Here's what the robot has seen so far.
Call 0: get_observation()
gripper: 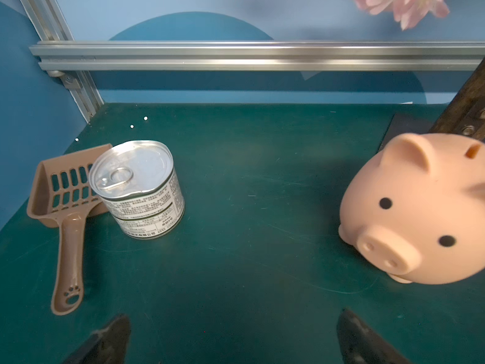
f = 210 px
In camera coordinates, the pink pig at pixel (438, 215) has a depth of 128 millimetres.
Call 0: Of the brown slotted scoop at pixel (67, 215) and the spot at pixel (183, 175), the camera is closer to the brown slotted scoop at pixel (67, 215).
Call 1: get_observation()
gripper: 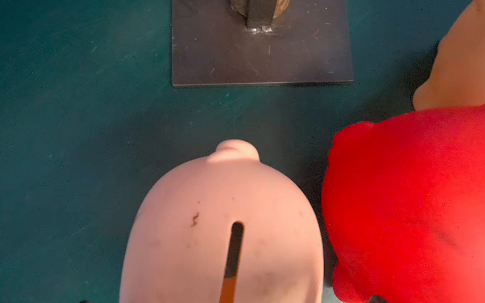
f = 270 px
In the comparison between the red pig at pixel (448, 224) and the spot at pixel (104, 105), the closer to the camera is the red pig at pixel (448, 224).
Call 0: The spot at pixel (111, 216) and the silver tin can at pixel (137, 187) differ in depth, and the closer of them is the silver tin can at pixel (137, 187).
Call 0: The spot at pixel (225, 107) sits 362 millimetres from the camera.
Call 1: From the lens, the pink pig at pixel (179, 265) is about 97 millimetres away.
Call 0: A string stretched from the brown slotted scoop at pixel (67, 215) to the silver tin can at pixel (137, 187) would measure 89 millimetres.
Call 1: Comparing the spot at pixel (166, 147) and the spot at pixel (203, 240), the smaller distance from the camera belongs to the spot at pixel (203, 240).
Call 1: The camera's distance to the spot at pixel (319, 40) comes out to 215 millimetres.
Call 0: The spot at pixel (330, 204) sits 240 millimetres from the camera.
